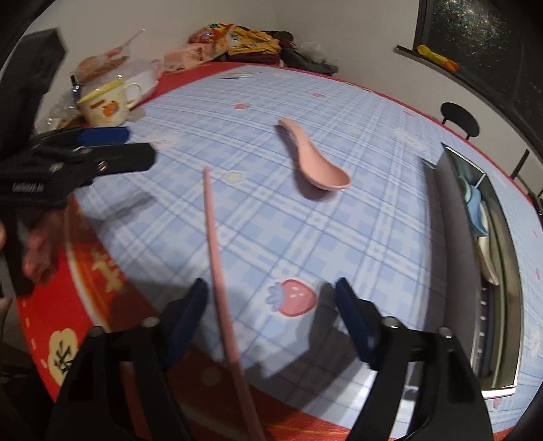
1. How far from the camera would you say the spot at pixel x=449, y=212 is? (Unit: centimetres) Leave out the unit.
15.3
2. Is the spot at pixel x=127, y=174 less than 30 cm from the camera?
Yes.
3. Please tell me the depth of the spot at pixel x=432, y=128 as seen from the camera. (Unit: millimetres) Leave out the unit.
324
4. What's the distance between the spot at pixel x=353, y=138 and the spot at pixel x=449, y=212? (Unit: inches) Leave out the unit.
6.0
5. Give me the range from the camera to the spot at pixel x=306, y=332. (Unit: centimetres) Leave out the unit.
11.0
